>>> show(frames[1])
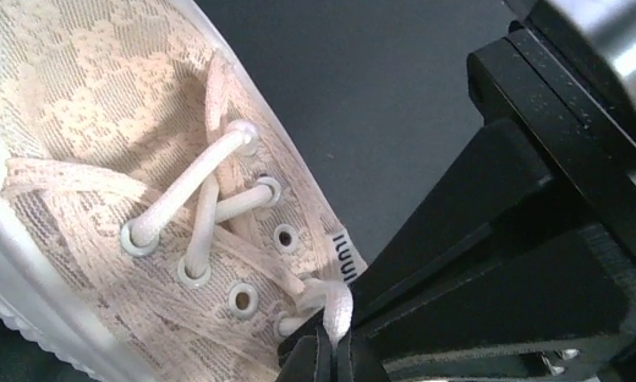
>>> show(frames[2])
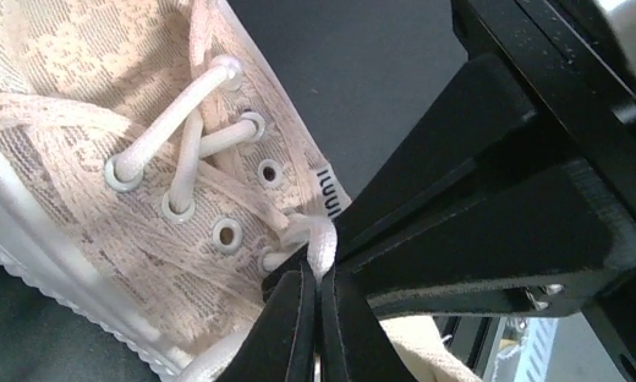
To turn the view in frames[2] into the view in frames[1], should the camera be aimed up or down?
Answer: up
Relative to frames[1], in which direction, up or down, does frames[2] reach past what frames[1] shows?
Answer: down
